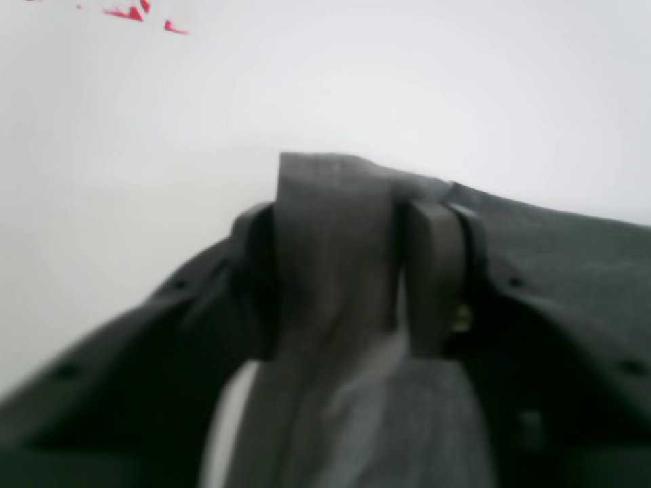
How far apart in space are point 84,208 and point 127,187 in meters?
0.01

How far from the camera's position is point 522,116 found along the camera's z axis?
12.6 cm

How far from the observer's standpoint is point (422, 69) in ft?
0.42

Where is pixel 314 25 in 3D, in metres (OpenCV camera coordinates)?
(-0.004, -0.077, 0.131)

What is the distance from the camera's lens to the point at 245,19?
0.13 metres

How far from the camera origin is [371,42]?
0.13 m

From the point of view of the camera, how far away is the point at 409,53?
12.9 centimetres

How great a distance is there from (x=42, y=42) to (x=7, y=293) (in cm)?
8.4

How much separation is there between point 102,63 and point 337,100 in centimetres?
8.0

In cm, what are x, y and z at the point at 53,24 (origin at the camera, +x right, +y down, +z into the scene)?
(-9.1, -7.4, 13.1)

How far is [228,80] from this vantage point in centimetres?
12.9

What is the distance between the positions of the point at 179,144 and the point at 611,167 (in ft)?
0.50

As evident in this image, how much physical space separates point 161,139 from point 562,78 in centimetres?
14.3

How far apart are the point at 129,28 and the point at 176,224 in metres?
0.07

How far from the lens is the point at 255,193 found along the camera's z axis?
126mm

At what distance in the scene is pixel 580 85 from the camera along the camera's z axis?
0.417 ft

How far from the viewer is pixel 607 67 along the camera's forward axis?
0.13 meters

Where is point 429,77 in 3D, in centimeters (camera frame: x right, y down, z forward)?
(3.7, -5.9, 12.8)
